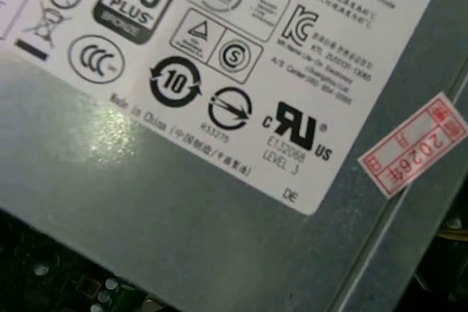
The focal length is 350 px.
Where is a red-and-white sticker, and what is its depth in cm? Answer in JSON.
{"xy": [420, 142], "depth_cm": 4.8}
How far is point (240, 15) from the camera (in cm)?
4.8
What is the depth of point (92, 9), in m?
0.048
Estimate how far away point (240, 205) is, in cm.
4.7
